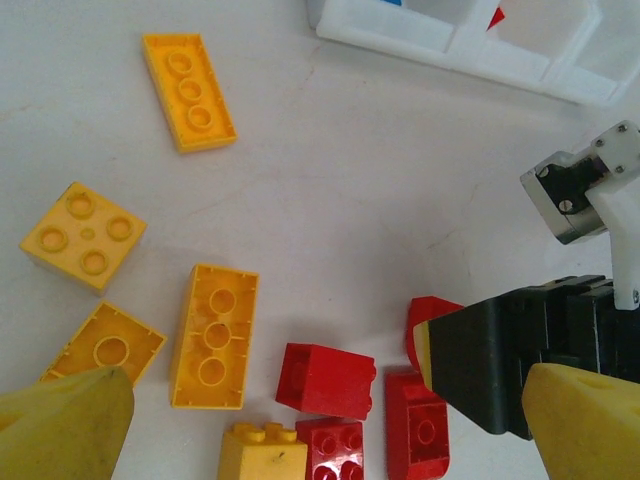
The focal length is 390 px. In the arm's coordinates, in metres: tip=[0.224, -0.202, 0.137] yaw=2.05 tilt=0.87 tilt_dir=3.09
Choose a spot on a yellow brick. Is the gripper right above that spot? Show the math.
Yellow brick: at (210, 364)
Where the gripper would land: (212, 368)
Error right in the image ~ -0.001 m
Error up in the image ~ 0.002 m
Image right, in the arm's axes = (cos(yaw), sin(yaw)) = (cos(2.05), sin(2.05)) = (-0.461, 0.887)
Image up, in the arm's axes = (-sin(yaw), cos(yaw)) = (-0.887, -0.461)
Move = error right * image right + error up * image up = -0.001 * (-0.461, 0.887) + 0.002 * (-0.887, -0.461) = (-0.001, -0.002) m
Goal = tip + move = (0.224, -0.202) + (-0.001, -0.002) = (0.223, -0.204) m
Length of the move = sqrt((-0.001)**2 + (-0.002)**2) = 0.002 m
Lined up (within 0.02 m)? 0.002 < 0.02, so yes
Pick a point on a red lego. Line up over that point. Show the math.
Red lego: at (325, 380)
Where the gripper would land: (212, 368)
Error right in the image ~ 0.053 m
Error up in the image ~ -0.006 m
Image right, in the arm's axes = (cos(yaw), sin(yaw)) = (cos(2.05), sin(2.05)) = (-0.461, 0.887)
Image up, in the arm's axes = (-sin(yaw), cos(yaw)) = (-0.887, -0.461)
Move = error right * image right + error up * image up = 0.053 * (-0.461, 0.887) + (-0.006) * (-0.887, -0.461) = (-0.019, 0.050) m
Goal = tip + move = (0.224, -0.202) + (-0.019, 0.050) = (0.205, -0.152) m
Length of the move = sqrt((-0.019)**2 + 0.050**2) = 0.053 m
Lined up already (within 0.02 m)? 0.053 >= 0.02, so no
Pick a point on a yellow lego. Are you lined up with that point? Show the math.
Yellow lego: at (181, 69)
Where the gripper would land: (212, 368)
Error right in the image ~ -0.026 m
Error up in the image ~ 0.158 m
Image right, in the arm's axes = (cos(yaw), sin(yaw)) = (cos(2.05), sin(2.05)) = (-0.461, 0.887)
Image up, in the arm's axes = (-sin(yaw), cos(yaw)) = (-0.887, -0.461)
Move = error right * image right + error up * image up = -0.026 * (-0.461, 0.887) + 0.158 * (-0.887, -0.461) = (-0.128, -0.096) m
Goal = tip + move = (0.224, -0.202) + (-0.128, -0.096) = (0.096, -0.298) m
Length of the move = sqrt((-0.128)**2 + (-0.096)**2) = 0.160 m
Lined up (within 0.02 m)? 0.160 >= 0.02, so no
